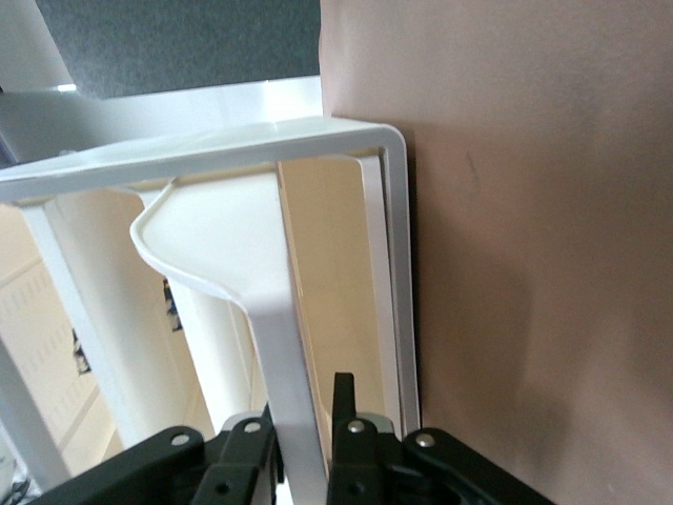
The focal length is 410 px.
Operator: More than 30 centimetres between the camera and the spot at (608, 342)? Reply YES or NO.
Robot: NO
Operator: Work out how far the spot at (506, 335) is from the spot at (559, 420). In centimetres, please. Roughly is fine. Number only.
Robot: 4
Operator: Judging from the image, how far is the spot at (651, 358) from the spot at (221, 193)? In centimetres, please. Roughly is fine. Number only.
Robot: 19
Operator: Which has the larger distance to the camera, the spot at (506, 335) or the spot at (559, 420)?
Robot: spot at (506, 335)
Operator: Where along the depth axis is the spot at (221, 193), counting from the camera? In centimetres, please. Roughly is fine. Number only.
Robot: 21
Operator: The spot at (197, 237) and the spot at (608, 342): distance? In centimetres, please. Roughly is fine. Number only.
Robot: 14
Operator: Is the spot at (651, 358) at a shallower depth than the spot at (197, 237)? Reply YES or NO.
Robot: YES
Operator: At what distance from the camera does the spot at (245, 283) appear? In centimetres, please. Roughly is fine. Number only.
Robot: 12
